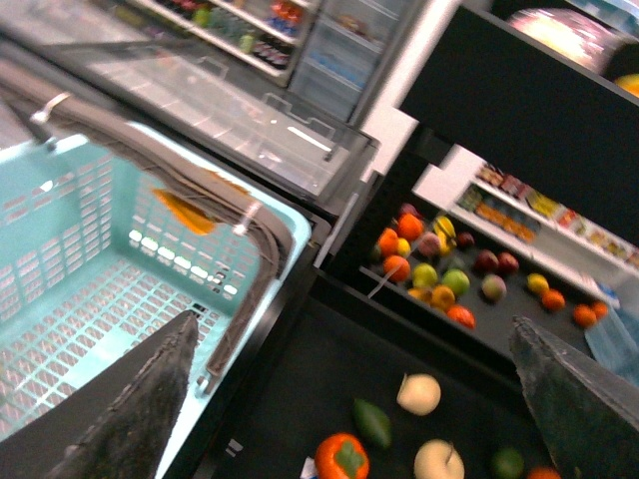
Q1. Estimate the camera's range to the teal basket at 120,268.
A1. 0.572 meters or so.

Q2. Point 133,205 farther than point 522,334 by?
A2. 0.434 meters more distance.

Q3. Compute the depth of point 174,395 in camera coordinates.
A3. 0.075 meters, roughly.

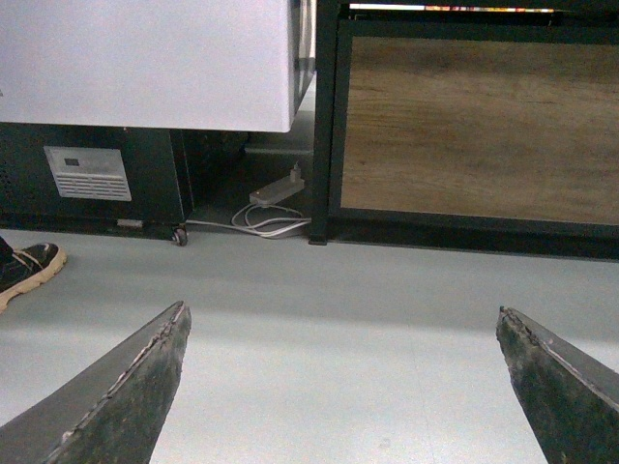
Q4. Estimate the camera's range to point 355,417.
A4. 0.675 meters or so.

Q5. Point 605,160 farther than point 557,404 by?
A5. 0.830 meters more distance.

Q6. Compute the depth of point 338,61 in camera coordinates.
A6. 0.838 meters, roughly.

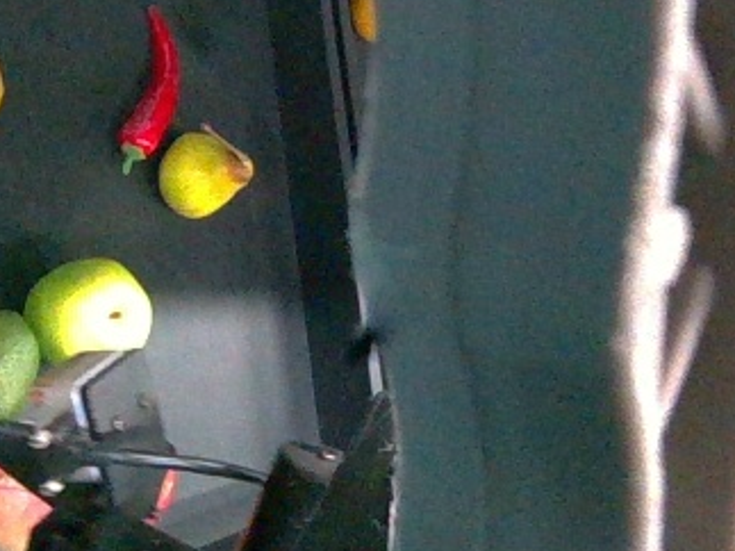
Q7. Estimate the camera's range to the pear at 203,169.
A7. 0.740 meters or so.

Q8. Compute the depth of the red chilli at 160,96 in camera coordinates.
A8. 0.734 meters, roughly.

